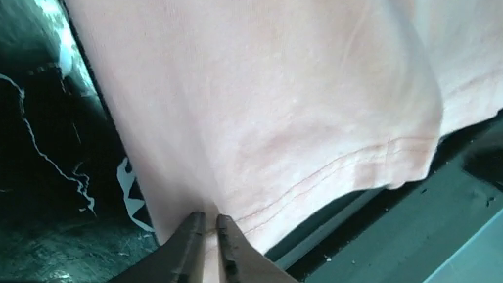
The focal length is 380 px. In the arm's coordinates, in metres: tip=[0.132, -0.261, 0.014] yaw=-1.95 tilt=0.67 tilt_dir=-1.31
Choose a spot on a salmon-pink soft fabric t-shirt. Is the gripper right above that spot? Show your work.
Salmon-pink soft fabric t-shirt: pixel (263, 70)
Going straight down, the gripper lands at: (205, 225)
Gap right in the image ≈ 0.023 m
Gap up in the image ≈ 0.058 m
Image right, in the arm's axes = (cos(yaw), sin(yaw)) = (cos(-1.95), sin(-1.95)) = (-0.370, -0.929)
Image up, in the arm's axes = (-sin(yaw), cos(yaw)) = (0.929, -0.370)
Move = gap right × image right + gap up × image up = 0.023 × (-0.370, -0.929) + 0.058 × (0.929, -0.370) = (0.045, -0.043) m
New position = tip + move = (0.132, -0.261) + (0.045, -0.043) = (0.177, -0.304) m
Distance to move = √(0.045² + (-0.043)²) = 0.062 m
Lined up (within 0.02 m)? 0.062 ≥ 0.02, so no
